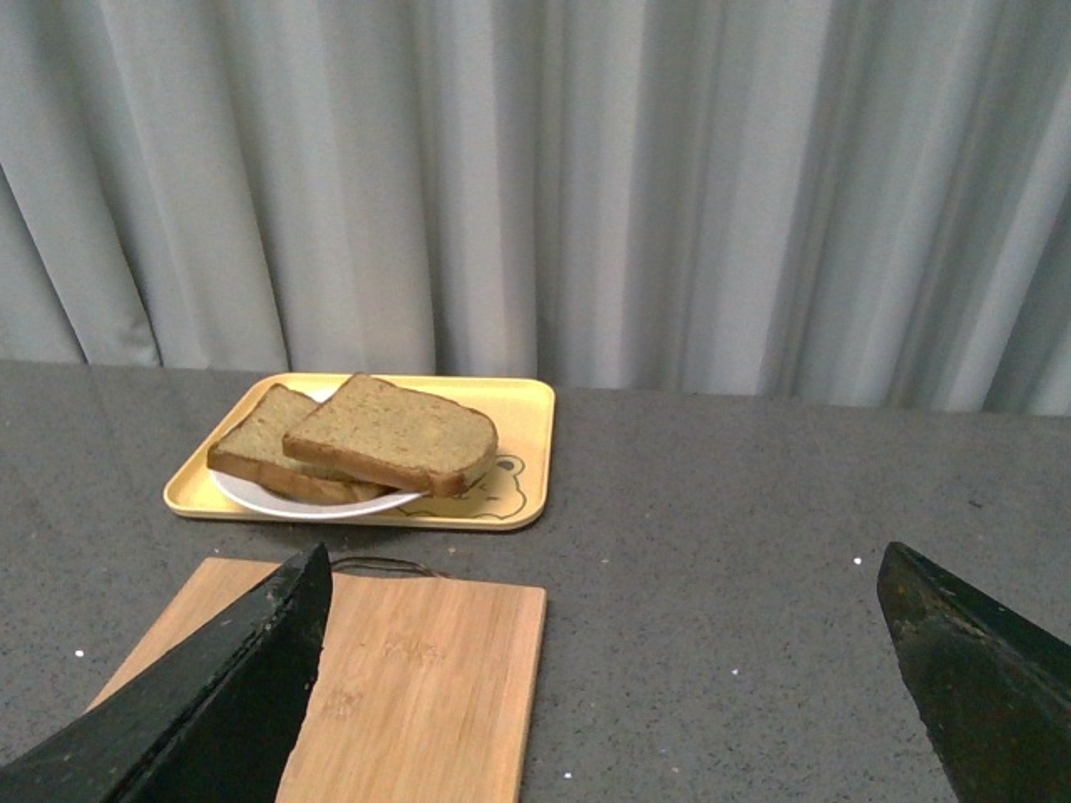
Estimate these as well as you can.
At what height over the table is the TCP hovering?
27.0 centimeters.
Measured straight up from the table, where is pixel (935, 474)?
0.0 centimeters.
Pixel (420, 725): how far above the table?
2.5 centimeters.
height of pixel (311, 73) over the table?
30.9 centimeters.
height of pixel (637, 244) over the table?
15.6 centimeters.
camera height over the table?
34.0 centimeters.
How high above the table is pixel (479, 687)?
2.6 centimeters.
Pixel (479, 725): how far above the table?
2.6 centimeters.
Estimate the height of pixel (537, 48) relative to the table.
32.6 centimeters.
